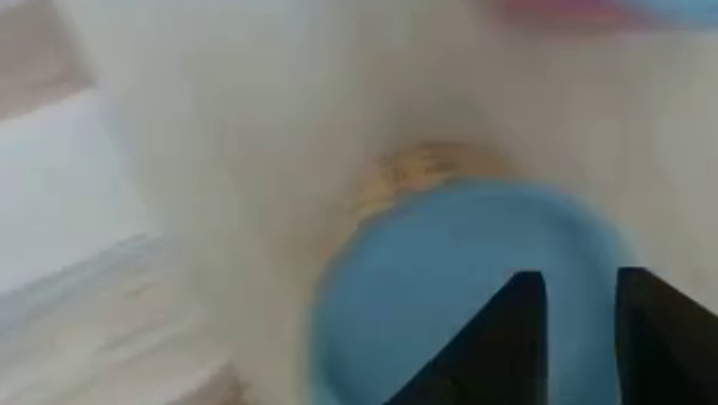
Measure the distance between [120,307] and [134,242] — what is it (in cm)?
2.0

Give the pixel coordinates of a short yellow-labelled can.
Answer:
(436,304)

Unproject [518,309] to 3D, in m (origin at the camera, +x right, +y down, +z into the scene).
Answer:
(0.019, 0.013, 0.089)

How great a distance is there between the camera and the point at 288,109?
0.18m

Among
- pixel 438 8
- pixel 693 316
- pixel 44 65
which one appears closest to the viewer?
pixel 693 316

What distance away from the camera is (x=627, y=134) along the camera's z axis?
0.18m

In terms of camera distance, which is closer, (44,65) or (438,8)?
(438,8)

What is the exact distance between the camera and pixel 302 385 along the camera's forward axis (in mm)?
195

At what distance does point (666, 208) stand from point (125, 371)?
0.17 meters

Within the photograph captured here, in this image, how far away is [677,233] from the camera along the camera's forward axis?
188 mm

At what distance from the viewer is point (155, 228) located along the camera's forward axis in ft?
0.76

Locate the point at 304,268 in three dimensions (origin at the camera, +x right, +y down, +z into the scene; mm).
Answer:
(-12, 16, 189)

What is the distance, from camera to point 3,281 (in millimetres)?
235

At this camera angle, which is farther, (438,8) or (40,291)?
(40,291)

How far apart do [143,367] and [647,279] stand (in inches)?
7.07

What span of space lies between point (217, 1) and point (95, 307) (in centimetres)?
10.6

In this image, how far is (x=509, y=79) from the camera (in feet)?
0.59

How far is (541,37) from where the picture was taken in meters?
0.18
